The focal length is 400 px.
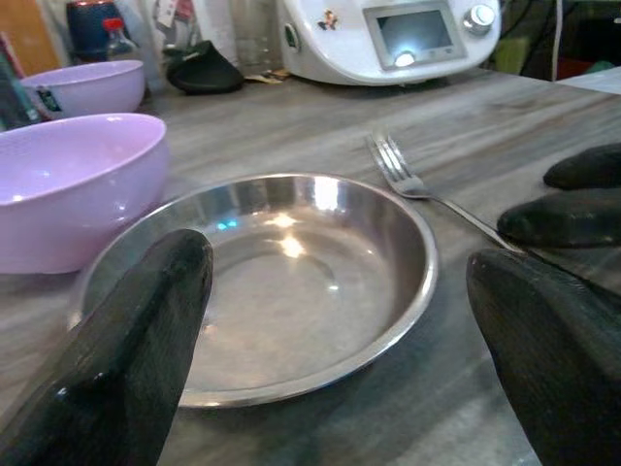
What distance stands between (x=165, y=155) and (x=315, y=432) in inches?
6.63

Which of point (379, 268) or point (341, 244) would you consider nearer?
point (379, 268)

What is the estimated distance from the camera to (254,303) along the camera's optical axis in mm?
190

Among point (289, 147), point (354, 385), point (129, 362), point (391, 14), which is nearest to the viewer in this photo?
point (129, 362)

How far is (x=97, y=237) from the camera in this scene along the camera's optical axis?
197mm

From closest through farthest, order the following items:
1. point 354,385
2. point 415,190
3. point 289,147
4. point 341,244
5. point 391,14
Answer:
point 354,385
point 341,244
point 415,190
point 289,147
point 391,14

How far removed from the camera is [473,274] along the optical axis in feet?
0.316

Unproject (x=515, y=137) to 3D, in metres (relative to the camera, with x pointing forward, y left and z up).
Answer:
(0.340, -0.174, 0.084)

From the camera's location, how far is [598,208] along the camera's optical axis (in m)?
0.179

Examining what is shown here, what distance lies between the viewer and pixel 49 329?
0.186 meters

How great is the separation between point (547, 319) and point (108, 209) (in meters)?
0.192

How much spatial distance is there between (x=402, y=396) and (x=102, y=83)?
0.444 m

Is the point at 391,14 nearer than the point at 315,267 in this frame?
No

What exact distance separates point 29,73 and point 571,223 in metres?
0.598

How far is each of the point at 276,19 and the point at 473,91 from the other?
33.4cm

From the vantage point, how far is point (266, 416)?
141 millimetres

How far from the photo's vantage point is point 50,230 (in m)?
0.179

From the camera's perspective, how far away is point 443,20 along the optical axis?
1.580 ft

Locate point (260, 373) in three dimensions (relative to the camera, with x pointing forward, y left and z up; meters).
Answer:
(0.156, 0.023, -0.056)

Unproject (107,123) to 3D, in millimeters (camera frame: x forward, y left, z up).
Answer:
(268, 146, 76)

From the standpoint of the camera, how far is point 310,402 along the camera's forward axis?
0.474 feet

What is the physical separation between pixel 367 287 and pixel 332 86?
1.364 ft

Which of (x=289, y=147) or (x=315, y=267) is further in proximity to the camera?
(x=289, y=147)
